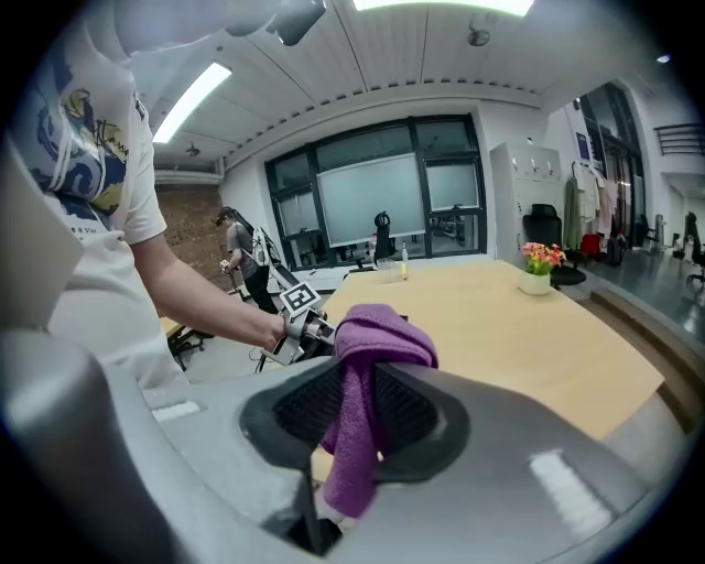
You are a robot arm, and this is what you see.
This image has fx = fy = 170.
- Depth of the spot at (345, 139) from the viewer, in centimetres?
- 215.6 centimetres
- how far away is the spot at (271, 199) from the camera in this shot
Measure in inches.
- 102.3 inches
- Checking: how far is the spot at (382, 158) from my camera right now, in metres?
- 2.125 metres
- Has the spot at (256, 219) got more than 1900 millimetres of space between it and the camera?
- yes
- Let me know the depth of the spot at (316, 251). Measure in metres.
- 2.887 metres
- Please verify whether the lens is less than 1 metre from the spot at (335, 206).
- no
